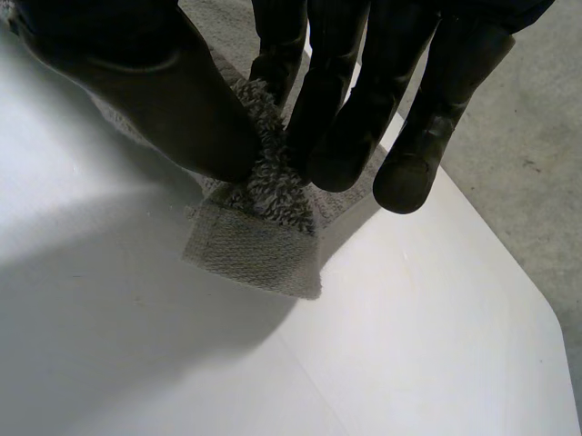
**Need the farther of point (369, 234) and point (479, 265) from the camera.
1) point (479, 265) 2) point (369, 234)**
1) point (479, 265)

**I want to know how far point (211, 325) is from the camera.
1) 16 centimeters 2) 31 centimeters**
1) 16 centimeters

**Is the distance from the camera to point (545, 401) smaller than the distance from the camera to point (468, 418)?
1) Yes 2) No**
2) No

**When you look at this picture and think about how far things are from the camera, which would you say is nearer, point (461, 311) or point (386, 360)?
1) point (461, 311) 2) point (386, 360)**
2) point (386, 360)

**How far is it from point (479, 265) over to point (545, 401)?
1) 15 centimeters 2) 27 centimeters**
1) 15 centimeters

